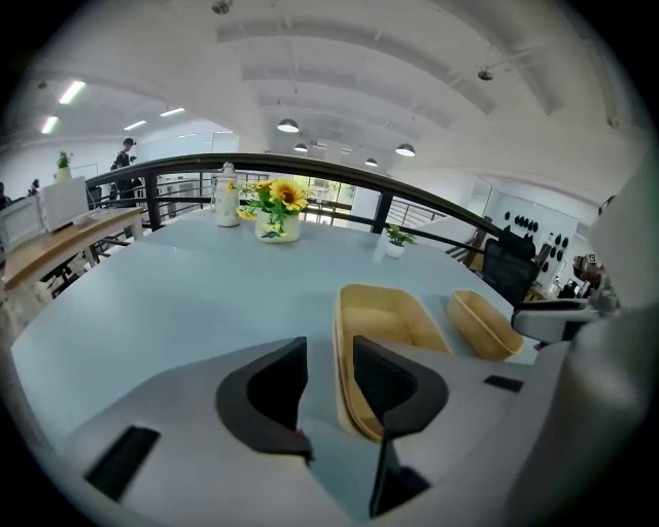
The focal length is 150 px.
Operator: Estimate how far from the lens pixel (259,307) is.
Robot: 20.4 cm.
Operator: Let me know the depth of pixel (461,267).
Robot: 57.3 cm.
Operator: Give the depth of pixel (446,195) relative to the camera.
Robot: 347.6 cm.
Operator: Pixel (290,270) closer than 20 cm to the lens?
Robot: Nope.
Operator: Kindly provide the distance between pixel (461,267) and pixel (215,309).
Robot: 83.7 cm.
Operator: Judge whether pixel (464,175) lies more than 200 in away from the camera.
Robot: Nope.
